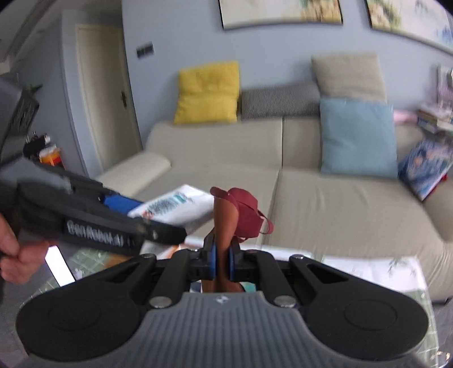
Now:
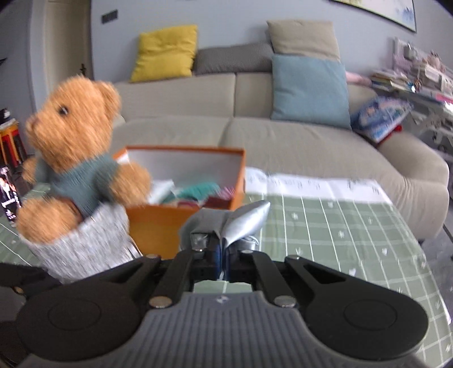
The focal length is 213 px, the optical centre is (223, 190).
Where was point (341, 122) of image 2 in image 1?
[389, 175]
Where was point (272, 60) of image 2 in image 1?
[319, 105]
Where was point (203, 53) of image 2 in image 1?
[247, 95]
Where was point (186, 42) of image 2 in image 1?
[229, 83]
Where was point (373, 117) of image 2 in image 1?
[420, 170]
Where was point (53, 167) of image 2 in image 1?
hidden
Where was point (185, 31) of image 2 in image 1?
[226, 70]
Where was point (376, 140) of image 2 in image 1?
[422, 197]
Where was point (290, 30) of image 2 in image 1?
[336, 68]
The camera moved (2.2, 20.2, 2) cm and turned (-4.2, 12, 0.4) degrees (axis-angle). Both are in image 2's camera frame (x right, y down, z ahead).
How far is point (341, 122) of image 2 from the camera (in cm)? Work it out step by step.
In image 1: (389, 175)
Lens distortion: too large to triangulate
Depth by eye ~ 94.1 cm
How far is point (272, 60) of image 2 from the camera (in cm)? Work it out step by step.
In image 1: (319, 105)
Lens distortion: too large to triangulate
Depth by eye ~ 103.0 cm
